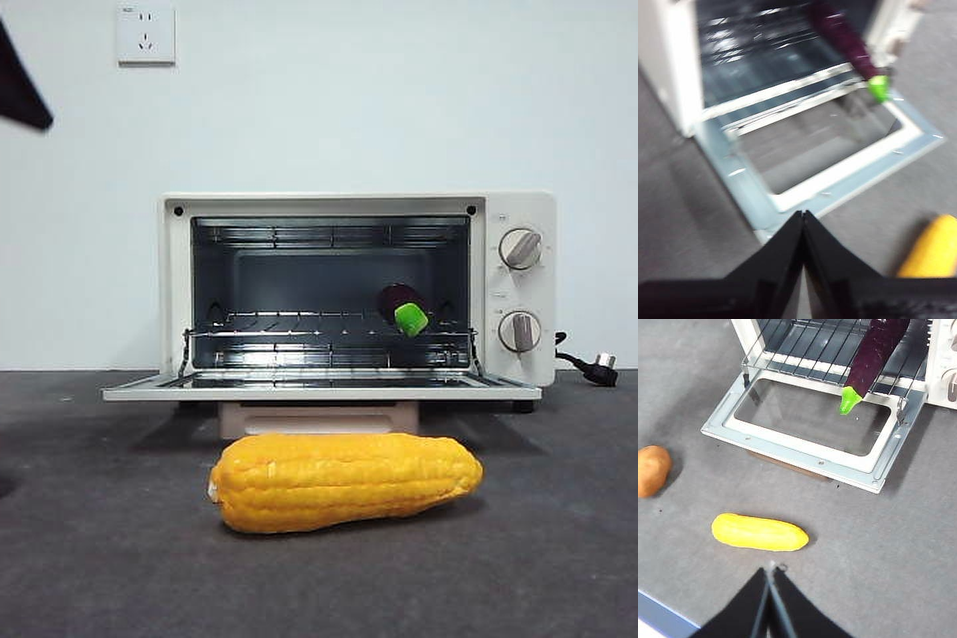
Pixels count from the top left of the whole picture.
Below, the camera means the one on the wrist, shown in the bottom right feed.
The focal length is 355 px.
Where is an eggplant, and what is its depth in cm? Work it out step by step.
Pixel: (875, 355)
Opposite edges: (855, 355), (882, 369)
Size in pixels = √((882 - 855)² + (369 - 355)²) = 30 px
True size ≈ 3.8 cm
Distance from the camera = focal length × true size / size in pixels = 355 × 3.8 / 30 = 45.0 cm
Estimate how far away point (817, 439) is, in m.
0.546
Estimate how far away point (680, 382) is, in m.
0.682
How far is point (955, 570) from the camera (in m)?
0.416
